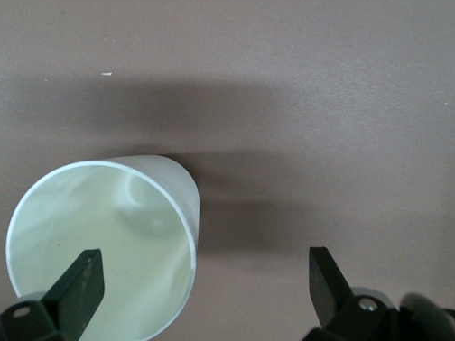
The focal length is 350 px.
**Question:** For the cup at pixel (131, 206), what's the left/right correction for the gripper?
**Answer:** Something like 4.9 cm to the left.

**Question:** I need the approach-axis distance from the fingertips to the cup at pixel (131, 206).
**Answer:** About 5.4 cm, forward only.

